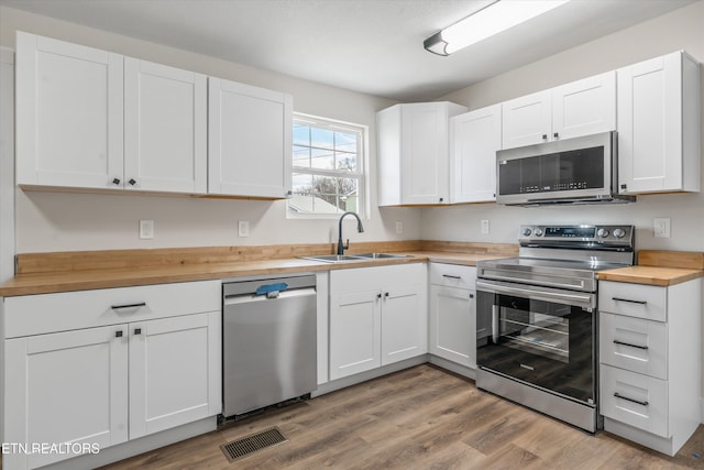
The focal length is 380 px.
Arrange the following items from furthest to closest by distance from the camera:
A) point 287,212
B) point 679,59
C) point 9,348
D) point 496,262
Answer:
point 287,212, point 496,262, point 679,59, point 9,348

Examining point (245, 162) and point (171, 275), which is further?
point (245, 162)

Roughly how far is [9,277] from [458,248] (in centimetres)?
331

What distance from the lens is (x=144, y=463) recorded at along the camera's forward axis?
192 cm

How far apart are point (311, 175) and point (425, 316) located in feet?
5.15

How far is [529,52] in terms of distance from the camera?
2.83m

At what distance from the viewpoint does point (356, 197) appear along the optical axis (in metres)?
3.70

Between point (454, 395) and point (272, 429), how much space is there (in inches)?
49.4

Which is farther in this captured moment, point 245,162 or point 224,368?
point 245,162

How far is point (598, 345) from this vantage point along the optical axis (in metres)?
2.14

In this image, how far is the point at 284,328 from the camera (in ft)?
7.93

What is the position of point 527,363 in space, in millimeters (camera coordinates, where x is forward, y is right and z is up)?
(2443, 1124, -825)

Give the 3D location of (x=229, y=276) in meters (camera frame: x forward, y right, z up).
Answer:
(2.23, -0.72, -0.24)

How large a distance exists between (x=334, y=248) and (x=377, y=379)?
1159 millimetres

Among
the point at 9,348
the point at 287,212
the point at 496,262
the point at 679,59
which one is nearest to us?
the point at 9,348

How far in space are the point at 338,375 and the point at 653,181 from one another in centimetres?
230

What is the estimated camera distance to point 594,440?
81.7 inches

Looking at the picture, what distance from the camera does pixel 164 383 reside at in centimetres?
202

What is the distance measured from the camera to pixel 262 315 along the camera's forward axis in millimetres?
2326

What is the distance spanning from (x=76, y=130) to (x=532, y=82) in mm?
3158

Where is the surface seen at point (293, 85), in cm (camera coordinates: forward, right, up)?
(321, -50, 126)

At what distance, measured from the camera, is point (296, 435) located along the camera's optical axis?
7.09ft
